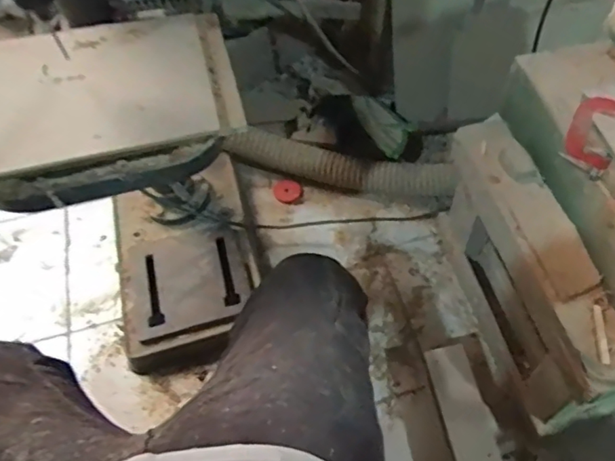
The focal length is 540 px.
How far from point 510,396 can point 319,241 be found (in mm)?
495

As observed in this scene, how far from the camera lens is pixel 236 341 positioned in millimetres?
647

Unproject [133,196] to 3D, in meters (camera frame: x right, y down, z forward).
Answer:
(-0.341, -0.069, 1.154)

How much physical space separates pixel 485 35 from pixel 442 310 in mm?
620

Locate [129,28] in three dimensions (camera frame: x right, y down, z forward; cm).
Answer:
(-20.8, -24.3, 69.0)

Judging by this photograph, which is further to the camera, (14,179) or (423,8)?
(423,8)

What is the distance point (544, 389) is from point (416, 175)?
0.55 metres

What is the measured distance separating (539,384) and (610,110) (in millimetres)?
488

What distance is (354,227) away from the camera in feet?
3.74

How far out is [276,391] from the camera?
1.811ft

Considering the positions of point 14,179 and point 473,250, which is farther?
point 473,250

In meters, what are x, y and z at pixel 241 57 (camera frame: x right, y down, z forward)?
(-0.147, -0.403, 1.298)

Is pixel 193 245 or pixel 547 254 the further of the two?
pixel 193 245

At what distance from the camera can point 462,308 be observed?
1.03m

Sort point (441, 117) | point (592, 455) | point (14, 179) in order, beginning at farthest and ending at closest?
point (441, 117), point (592, 455), point (14, 179)

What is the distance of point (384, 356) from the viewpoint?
38.70 inches

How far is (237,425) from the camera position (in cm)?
52.6

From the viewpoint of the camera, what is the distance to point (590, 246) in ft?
2.19

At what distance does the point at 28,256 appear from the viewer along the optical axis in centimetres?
116.6

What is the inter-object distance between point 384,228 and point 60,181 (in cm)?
67.3

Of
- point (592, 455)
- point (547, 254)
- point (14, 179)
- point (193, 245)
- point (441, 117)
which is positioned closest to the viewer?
point (14, 179)

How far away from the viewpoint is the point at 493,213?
789mm

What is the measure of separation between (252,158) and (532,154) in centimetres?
63.3
